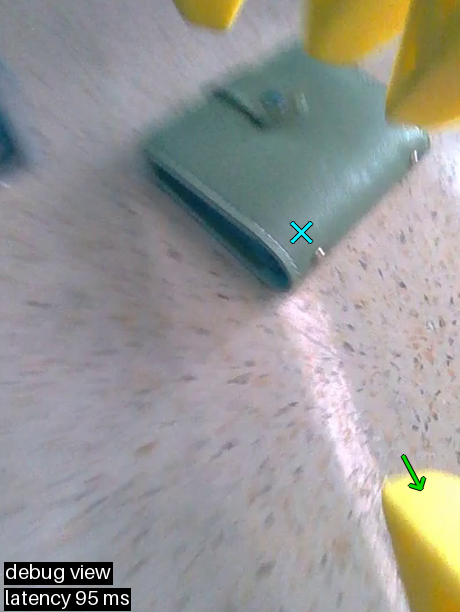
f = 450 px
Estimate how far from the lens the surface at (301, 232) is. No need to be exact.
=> ~0.16 meters
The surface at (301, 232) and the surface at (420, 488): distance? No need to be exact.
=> ~0.10 meters
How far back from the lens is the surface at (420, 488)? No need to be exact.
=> ~0.09 meters
